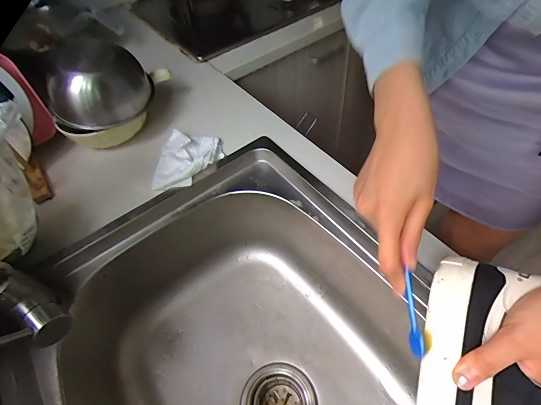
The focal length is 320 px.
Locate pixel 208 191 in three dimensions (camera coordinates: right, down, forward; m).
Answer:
(-0.097, -0.017, 0.504)

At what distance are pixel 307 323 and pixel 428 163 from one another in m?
0.349

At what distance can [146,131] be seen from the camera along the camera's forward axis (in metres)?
0.585

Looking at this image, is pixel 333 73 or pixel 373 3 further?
pixel 333 73

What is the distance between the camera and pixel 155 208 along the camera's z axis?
1.567 ft

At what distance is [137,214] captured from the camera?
1.546ft

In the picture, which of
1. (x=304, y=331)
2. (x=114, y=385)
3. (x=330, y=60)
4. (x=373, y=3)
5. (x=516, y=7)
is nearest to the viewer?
(x=516, y=7)

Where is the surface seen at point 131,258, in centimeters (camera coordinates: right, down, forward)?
(-20.4, 8.2, 47.5)

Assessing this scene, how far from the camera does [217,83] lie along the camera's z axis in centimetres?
69.1

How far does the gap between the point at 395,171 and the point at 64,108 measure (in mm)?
511

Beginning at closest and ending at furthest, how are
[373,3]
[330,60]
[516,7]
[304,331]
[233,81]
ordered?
[516,7]
[373,3]
[304,331]
[233,81]
[330,60]

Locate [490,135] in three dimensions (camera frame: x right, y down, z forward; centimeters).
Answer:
(32.9, -10.1, 48.5)

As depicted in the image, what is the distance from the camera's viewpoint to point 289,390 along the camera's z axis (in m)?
0.528

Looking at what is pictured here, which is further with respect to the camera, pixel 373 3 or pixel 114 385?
pixel 114 385

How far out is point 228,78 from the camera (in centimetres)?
70.0

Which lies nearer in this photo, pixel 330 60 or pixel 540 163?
pixel 540 163

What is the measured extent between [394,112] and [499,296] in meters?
0.186

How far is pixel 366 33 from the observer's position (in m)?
0.349

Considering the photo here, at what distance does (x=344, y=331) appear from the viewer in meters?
0.521

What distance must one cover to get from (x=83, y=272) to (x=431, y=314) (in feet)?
1.418

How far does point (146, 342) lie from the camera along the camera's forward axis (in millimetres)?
524

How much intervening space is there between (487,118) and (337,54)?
0.503 metres

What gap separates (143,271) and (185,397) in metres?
0.199
